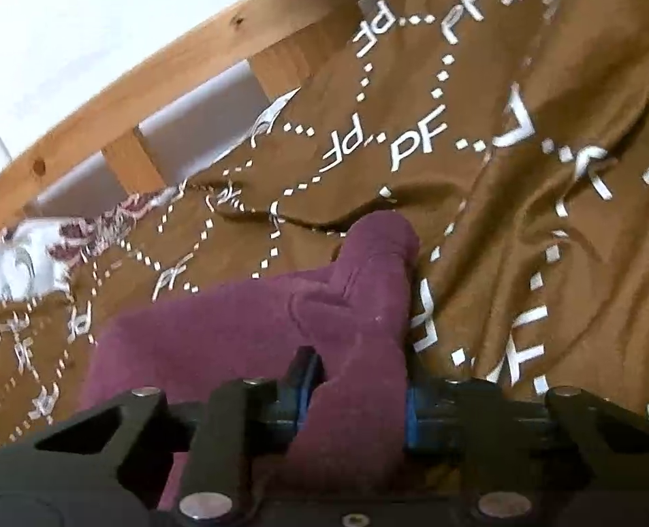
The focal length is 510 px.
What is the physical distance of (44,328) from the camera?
403 mm

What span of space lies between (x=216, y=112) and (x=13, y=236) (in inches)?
11.84

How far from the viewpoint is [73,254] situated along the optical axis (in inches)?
20.43

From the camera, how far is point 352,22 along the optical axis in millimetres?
442

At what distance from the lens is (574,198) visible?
140mm

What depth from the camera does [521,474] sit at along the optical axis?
0.063m

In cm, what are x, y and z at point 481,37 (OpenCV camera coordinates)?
(7.1, -10.3, 20.8)

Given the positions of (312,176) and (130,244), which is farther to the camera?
(130,244)

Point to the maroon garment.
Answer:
(351, 312)

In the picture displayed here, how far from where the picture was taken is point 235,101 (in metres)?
0.501

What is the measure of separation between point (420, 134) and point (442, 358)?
116mm

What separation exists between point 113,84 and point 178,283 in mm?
289

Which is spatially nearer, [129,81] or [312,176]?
[312,176]

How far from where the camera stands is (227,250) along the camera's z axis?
307 millimetres

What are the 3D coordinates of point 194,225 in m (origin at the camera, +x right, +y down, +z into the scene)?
(-0.090, -0.026, 0.345)

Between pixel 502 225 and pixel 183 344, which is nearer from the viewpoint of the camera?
pixel 502 225

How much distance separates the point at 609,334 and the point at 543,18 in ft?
0.433

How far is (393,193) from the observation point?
215mm
